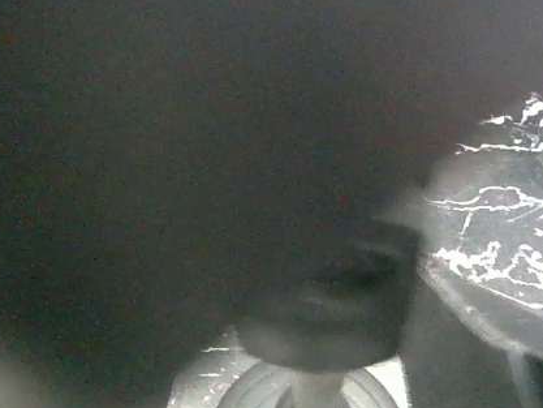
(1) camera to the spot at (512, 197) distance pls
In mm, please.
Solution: It's roughly 352 mm from the lens.
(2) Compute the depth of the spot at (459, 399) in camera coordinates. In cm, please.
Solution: The depth is 9.0 cm.
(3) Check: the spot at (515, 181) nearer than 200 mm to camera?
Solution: No
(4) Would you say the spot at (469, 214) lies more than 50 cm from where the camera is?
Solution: No
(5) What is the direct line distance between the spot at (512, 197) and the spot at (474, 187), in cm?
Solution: It's about 2.7 cm.
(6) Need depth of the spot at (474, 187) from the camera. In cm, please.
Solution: The depth is 35.6 cm.
